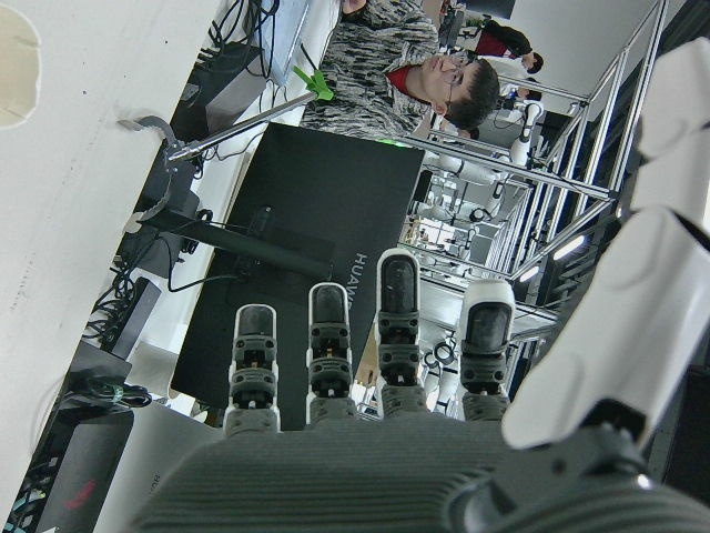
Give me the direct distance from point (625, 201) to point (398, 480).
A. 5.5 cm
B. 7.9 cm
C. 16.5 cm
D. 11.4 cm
B. 7.9 cm
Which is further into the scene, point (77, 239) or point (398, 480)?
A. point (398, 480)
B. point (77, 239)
B. point (77, 239)
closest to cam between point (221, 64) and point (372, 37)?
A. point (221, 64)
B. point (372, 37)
A. point (221, 64)
